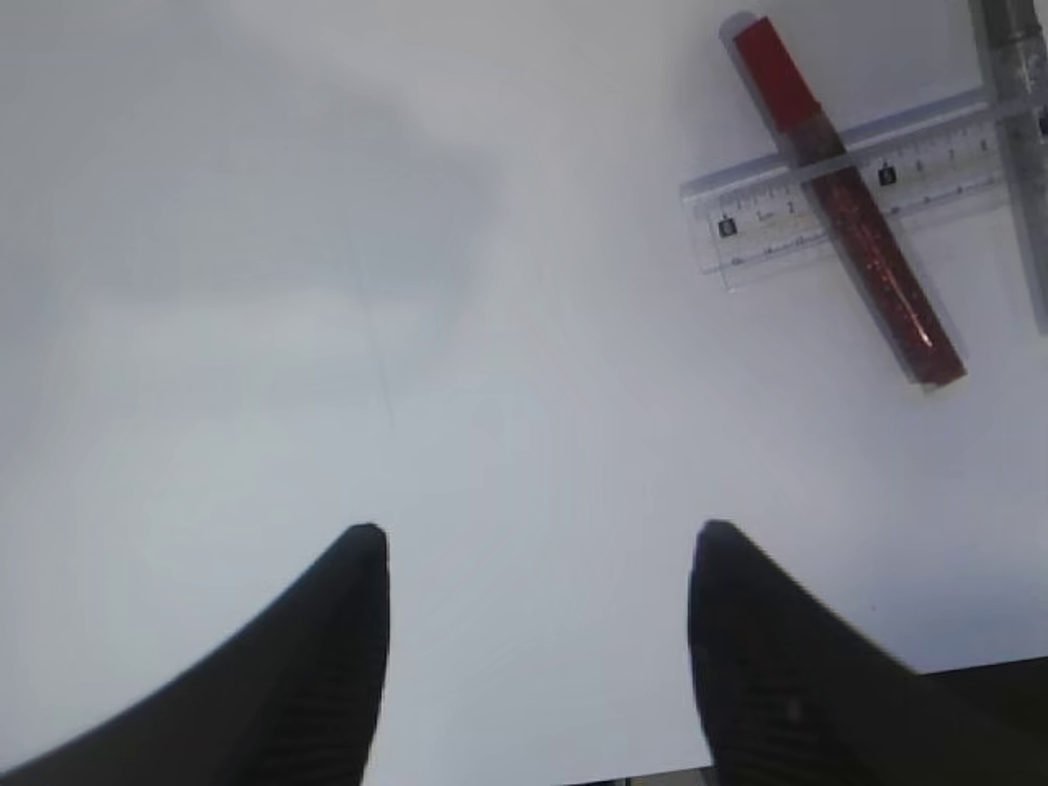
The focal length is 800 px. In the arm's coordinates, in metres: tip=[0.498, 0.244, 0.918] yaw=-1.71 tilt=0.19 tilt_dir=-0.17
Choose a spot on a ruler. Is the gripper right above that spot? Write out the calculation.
Ruler: pixel (926, 159)
Spot straight below the gripper: (532, 377)
Offset right in the picture ≈ 0.120 m
Offset up in the picture ≈ 0.070 m
Picture right, in the arm's axes = (cos(yaw), sin(yaw)) = (cos(-1.71), sin(-1.71)) = (-0.139, -0.990)
Picture up, in the arm's axes = (-sin(yaw), cos(yaw)) = (0.990, -0.139)
Move = offset right · picture right + offset up · picture up = 0.120 · (-0.139, -0.990) + 0.070 · (0.990, -0.139) = (0.053, -0.129) m
New position = tip + move = (0.498, 0.244) + (0.053, -0.129) = (0.551, 0.115) m
Distance to move = √(0.053² + (-0.129)²) = 0.139 m
Lined up (within 0.02 m)? 0.139 ≥ 0.02, so no
